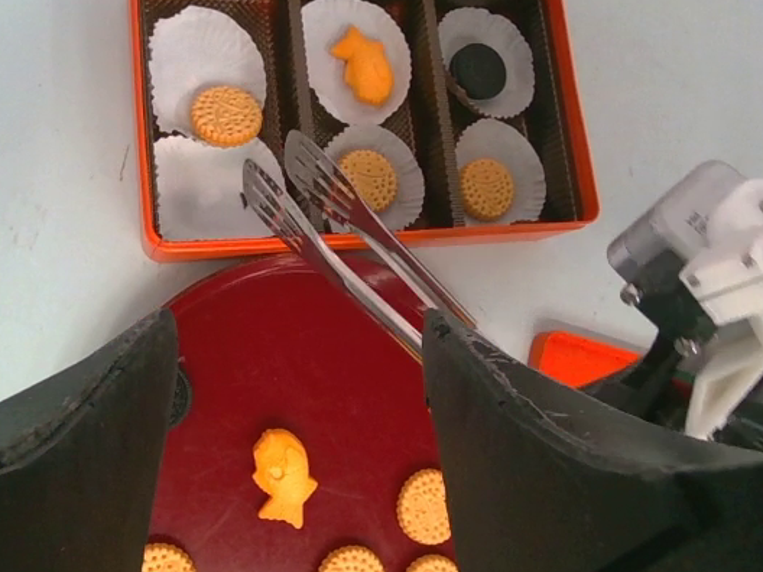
When handing tools across in bottom-to-top image order, which of the fish-shaped cookie @ (282, 478) or the round tan cookie @ (227, 116) passes over first?
A) the fish-shaped cookie B) the round tan cookie
-> A
Turn the image upside down: which of the round tan cookie @ (227, 116) or the fish-shaped cookie @ (282, 478) would now appear lower?
A) the round tan cookie B) the fish-shaped cookie
-> A
